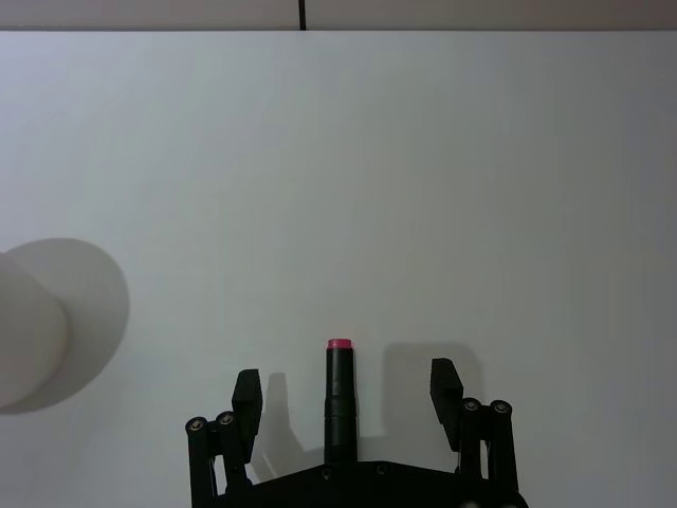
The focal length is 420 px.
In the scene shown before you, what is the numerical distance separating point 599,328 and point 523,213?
9.5cm

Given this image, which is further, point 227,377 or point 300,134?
point 300,134

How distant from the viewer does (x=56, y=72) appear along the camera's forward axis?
0.331m

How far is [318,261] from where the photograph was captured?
28.5cm

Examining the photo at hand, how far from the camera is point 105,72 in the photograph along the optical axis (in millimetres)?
332

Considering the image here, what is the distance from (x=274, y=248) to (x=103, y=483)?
17.0 centimetres

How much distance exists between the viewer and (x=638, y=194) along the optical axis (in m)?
0.322

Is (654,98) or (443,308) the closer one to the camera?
(443,308)

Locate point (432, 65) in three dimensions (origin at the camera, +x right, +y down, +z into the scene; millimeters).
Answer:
(79, -163, 358)

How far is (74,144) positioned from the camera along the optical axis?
308mm

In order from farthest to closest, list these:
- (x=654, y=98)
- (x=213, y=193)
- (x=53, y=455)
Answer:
1. (x=654, y=98)
2. (x=213, y=193)
3. (x=53, y=455)

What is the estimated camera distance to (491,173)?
31.9 cm

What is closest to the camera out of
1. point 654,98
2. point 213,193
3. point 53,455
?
point 53,455

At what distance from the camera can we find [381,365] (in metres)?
0.260

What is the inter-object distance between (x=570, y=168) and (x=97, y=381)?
36.8 centimetres

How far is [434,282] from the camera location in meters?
0.284

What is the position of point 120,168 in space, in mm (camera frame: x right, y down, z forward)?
(-161, -62, 301)

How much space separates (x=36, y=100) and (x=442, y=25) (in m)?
0.352

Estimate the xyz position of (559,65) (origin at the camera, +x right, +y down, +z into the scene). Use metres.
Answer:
(0.194, -0.168, 0.365)

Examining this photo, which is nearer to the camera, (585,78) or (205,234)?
(205,234)

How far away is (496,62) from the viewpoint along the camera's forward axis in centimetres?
36.3

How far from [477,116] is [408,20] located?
12.0cm

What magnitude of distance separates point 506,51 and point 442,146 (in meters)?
0.127
